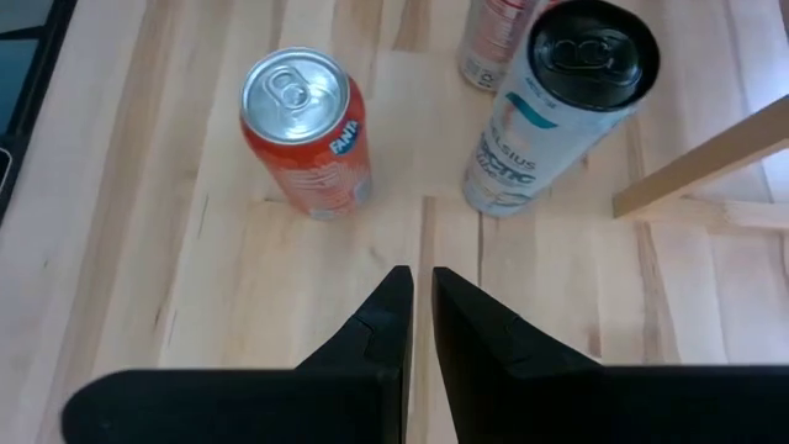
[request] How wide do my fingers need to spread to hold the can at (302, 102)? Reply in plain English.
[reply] Looks like 5.9 centimetres.
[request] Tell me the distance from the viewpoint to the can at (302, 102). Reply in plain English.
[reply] Its depth is about 19.5 centimetres.
